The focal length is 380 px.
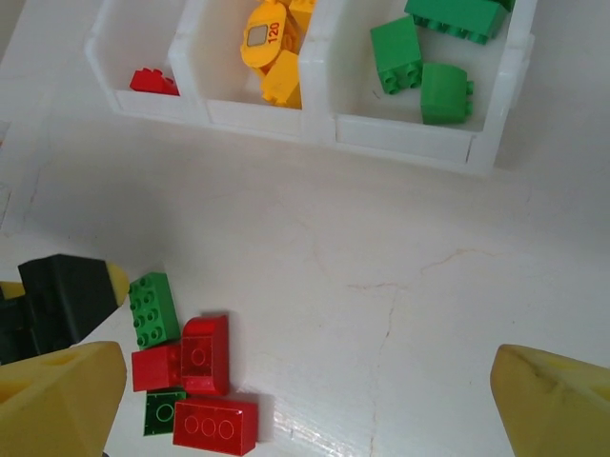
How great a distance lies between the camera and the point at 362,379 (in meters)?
0.264

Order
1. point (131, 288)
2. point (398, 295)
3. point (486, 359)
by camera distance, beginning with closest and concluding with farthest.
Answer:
point (486, 359), point (398, 295), point (131, 288)

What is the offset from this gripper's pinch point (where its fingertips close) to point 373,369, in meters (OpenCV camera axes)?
(0.048, 0.066, 0.169)

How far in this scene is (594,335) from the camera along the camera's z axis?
218 millimetres

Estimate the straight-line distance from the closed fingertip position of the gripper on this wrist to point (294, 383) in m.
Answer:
0.207

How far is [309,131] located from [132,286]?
21.2 cm

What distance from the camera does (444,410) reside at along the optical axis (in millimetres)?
240

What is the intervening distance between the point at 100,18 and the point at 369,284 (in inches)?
13.56

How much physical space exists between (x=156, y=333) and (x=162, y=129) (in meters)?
0.211

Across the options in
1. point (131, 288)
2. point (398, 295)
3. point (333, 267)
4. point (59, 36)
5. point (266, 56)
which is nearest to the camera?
point (398, 295)

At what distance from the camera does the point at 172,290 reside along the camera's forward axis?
1.135ft

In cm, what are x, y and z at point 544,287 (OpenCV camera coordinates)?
(15.1, 3.7, 23.3)

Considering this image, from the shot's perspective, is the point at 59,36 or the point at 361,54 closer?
the point at 361,54

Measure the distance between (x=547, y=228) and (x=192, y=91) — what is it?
0.284 m

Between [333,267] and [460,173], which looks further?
[333,267]

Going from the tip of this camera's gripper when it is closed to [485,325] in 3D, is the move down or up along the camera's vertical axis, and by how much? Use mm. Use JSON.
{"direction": "down", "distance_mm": 29}

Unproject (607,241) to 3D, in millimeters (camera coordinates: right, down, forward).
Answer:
(185, 8, 225)

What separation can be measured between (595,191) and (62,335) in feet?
1.156

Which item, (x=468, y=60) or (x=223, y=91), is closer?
(x=468, y=60)

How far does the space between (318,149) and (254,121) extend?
0.057 meters

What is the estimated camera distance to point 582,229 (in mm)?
231

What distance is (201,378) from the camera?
11.43 inches

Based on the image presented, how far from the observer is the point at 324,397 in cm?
27.2

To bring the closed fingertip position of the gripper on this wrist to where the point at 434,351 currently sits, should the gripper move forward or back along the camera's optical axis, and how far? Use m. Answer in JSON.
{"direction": "forward", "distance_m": 0.156}

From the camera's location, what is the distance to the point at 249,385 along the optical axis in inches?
11.70

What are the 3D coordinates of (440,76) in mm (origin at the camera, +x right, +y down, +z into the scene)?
(94, -104, 254)

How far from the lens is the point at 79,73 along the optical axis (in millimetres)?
477
